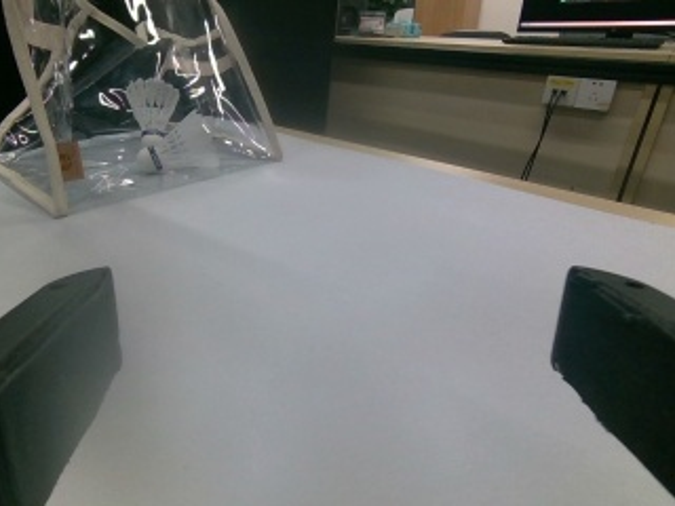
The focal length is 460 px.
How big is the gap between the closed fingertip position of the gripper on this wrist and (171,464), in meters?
0.105

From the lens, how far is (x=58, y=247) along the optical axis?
1.000 ft

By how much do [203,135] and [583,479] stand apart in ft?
1.368

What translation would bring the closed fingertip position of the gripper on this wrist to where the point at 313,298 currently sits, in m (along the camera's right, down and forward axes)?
(-0.013, 0.020, 0.157)

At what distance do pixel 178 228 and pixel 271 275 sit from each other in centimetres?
10.2

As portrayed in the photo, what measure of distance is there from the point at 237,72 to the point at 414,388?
403 mm

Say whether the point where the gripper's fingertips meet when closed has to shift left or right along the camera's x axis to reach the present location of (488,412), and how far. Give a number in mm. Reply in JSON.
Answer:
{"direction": "right", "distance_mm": 65}

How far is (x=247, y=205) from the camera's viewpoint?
394 mm

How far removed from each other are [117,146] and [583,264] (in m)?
0.384

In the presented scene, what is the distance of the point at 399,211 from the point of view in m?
0.398

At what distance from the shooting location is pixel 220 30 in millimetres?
470

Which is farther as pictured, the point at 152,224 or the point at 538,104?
the point at 538,104

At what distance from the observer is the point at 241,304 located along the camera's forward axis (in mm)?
259

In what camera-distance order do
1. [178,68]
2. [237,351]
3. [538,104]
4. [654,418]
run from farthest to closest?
[538,104]
[178,68]
[237,351]
[654,418]

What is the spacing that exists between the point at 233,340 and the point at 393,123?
5.403 ft

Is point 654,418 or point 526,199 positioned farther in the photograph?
point 526,199

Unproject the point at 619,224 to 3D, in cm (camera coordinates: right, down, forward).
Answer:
(22.8, -2.3, 39.4)

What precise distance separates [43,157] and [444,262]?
1.146 ft

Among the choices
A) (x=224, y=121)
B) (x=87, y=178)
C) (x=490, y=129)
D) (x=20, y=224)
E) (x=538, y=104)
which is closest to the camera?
(x=20, y=224)

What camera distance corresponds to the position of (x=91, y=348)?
0.070 metres

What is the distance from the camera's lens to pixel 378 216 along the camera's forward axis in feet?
1.266

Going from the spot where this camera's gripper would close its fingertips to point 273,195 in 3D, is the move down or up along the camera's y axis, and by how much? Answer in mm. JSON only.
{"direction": "up", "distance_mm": 60}

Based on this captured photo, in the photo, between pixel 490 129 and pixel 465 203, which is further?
pixel 490 129

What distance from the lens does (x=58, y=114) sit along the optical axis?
0.347 metres

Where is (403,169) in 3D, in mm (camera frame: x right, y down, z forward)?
(70, -90, 503)

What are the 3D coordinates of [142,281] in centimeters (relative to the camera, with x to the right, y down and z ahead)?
(-12.1, 1.8, 27.3)

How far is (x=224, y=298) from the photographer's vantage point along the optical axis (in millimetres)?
263
